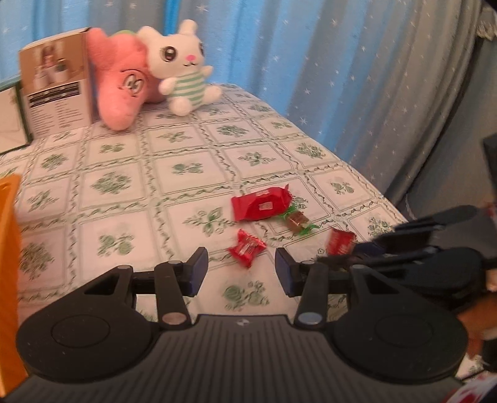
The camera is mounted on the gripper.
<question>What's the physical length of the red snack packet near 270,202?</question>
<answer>approximately 0.065 meters</answer>
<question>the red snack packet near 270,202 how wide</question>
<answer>approximately 0.029 meters</answer>
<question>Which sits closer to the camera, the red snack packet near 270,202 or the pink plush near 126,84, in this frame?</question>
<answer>the red snack packet</answer>
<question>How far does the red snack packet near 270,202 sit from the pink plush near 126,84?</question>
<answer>approximately 0.326 meters</answer>
